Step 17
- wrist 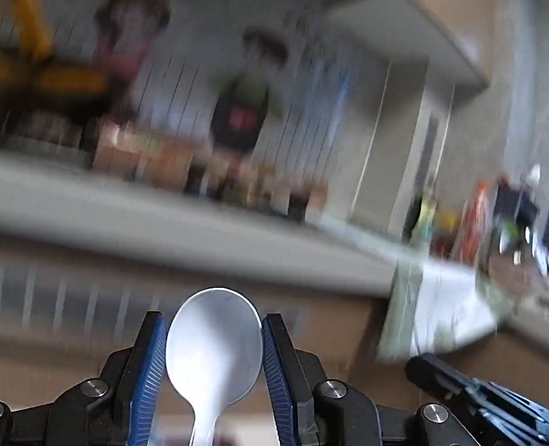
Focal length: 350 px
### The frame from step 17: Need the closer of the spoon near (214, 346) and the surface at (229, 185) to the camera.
the spoon near (214, 346)

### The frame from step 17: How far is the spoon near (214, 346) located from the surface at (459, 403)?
0.17 metres

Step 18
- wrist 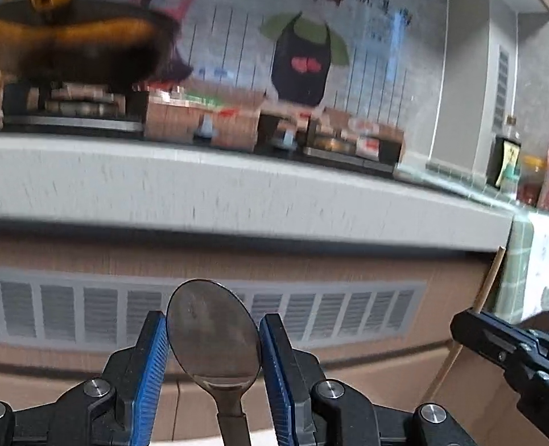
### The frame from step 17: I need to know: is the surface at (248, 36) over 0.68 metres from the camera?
yes

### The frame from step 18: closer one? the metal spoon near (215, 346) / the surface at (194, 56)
the metal spoon near (215, 346)

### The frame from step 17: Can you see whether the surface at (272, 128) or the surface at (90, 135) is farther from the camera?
the surface at (272, 128)

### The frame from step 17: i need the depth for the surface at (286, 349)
0.10 metres

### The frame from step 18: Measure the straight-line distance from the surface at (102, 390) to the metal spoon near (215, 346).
0.05 metres

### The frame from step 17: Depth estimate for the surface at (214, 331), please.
0.12 metres

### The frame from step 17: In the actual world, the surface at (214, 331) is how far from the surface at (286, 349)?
0.04 metres

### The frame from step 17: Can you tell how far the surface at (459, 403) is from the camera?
0.18 metres

